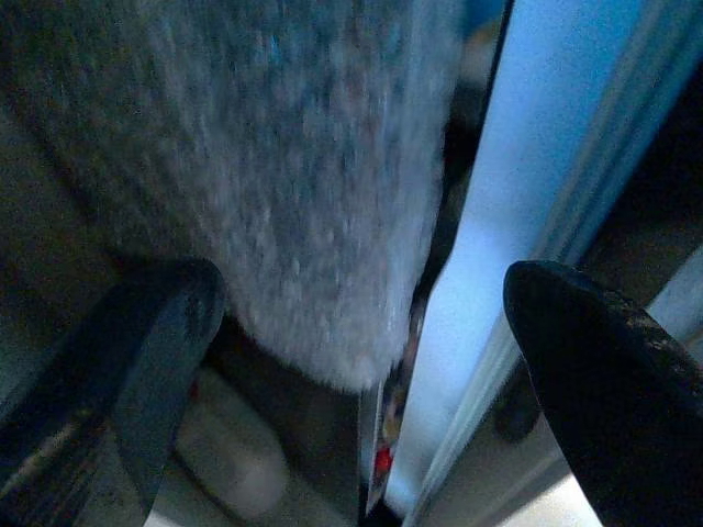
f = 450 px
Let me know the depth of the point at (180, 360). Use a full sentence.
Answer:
Relative to the camera, the point at (180, 360) sits at a depth of 3.2 in.
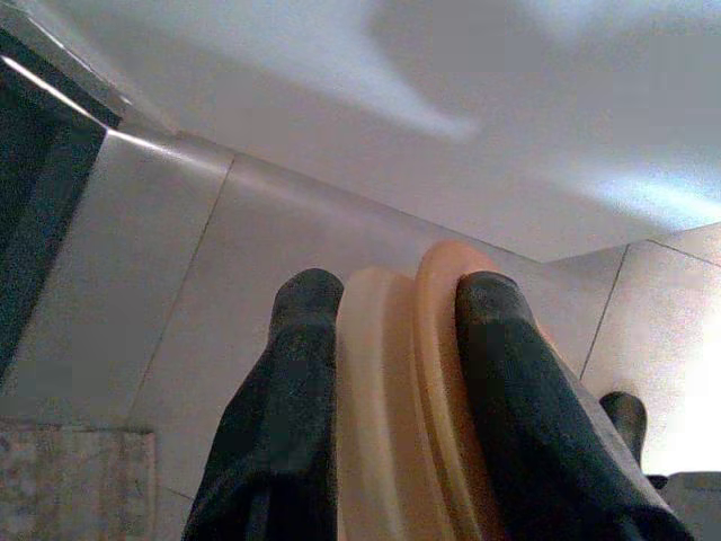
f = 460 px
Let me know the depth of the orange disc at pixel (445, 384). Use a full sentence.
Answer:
Relative to the camera, the orange disc at pixel (445, 384) sits at a depth of 2.8 in.
